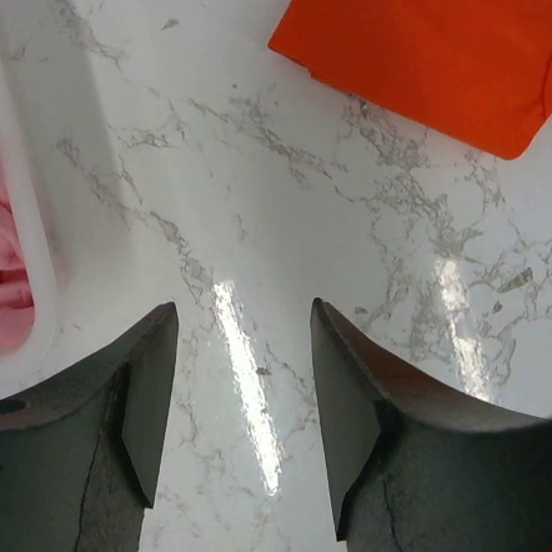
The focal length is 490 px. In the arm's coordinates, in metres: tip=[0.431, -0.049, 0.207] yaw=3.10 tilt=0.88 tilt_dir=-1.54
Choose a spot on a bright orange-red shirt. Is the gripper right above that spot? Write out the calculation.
Bright orange-red shirt: at (477, 45)
Going straight down, the gripper lands at: (271, 280)
Error right in the image ≈ 0.125 m
Error up in the image ≈ 0.141 m
Image right, in the arm's axes = (cos(yaw), sin(yaw)) = (cos(3.10), sin(3.10)) = (-0.999, 0.042)
Image up, in the arm's axes = (-sin(yaw), cos(yaw)) = (-0.042, -0.999)
Move = error right * image right + error up * image up = 0.125 * (-0.999, 0.042) + 0.141 * (-0.042, -0.999) = (-0.131, -0.136) m
Goal = tip + move = (0.431, -0.049) + (-0.131, -0.136) = (0.300, -0.185) m
Length of the move = sqrt((-0.131)^2 + (-0.136)^2) = 0.189 m
Lined up (within 0.02 m)? 0.189 >= 0.02, so no
